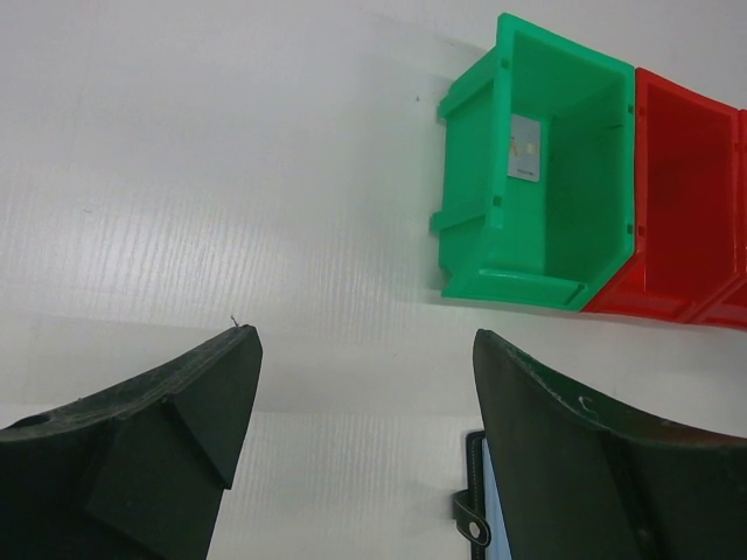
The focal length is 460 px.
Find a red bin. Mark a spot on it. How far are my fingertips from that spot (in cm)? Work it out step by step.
Where the fingertips would meet: pixel (364, 334), depth ≈ 15.0 cm
Red bin: pixel (685, 261), depth ≈ 39.0 cm
Ahead = object depth - fingertip depth = 39.0 - 15.0 = 24.0 cm
Right of the fingertips ≈ 26.9 cm
Down from the fingertips ≈ -3.6 cm
Straight-line distance = sqrt(ahead^2 + right^2 + down^2) = sqrt(24.0^2 + 26.9^2 + (-3.6)^2) = 36.2 cm
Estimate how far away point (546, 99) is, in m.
0.354
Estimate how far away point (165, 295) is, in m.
0.270
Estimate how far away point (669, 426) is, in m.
0.072
